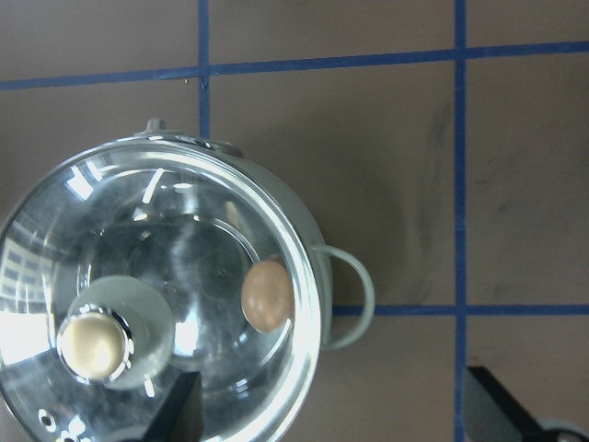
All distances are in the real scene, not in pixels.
distance from pixel (x=269, y=345) to pixel (x=402, y=419) is roughly 0.162 meters
As the crow flies, pixel (x=327, y=71) to pixel (x=340, y=428) is 0.344 meters.
In this image, the depth of pixel (x=98, y=157) is roughly 0.291 meters.
A straight line from pixel (x=98, y=157) to pixel (x=384, y=258) would be 0.258 meters long.
